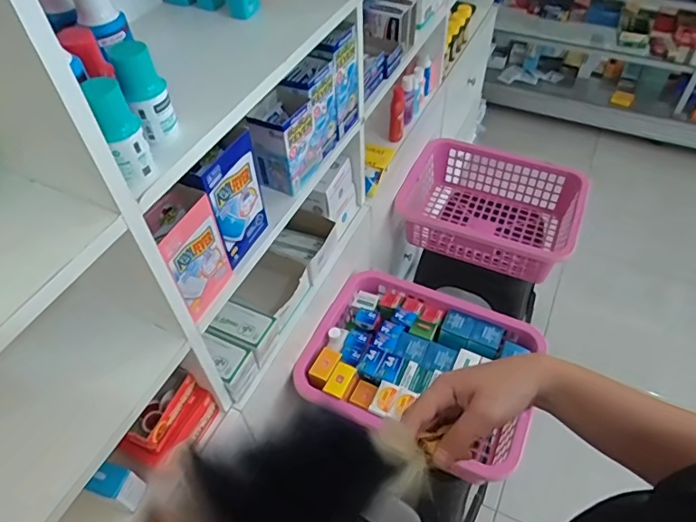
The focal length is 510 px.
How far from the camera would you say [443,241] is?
1234mm

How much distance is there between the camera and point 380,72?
3.045 ft

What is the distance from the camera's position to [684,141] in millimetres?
2052

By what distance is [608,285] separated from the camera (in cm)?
195.5

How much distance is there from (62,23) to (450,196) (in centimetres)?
98.8

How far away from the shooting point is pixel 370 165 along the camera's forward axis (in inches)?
44.27

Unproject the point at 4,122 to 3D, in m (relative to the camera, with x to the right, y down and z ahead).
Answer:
(-0.337, -0.136, 0.501)

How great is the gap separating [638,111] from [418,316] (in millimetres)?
1667

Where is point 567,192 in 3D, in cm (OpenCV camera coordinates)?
(55.2, -17.3, 126.8)

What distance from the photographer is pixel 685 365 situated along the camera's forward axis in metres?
2.042

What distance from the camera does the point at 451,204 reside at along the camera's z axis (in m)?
1.341

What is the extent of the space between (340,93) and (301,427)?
22.94 inches

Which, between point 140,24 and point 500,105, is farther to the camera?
point 500,105

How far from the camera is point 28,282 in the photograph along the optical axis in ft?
1.364

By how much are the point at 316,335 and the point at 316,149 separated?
14.86 inches

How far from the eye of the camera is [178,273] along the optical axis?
1.888 feet

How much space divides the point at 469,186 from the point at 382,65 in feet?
1.761

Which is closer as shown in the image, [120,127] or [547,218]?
[120,127]

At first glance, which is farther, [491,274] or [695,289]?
[695,289]

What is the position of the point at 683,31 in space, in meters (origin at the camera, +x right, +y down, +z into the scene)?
(1.347, -0.921, 1.992)

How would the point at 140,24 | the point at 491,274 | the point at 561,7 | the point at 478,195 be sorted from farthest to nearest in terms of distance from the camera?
the point at 561,7
the point at 478,195
the point at 491,274
the point at 140,24

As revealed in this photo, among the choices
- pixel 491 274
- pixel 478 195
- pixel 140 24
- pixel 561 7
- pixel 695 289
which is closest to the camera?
pixel 140 24

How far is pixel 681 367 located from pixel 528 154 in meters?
1.080
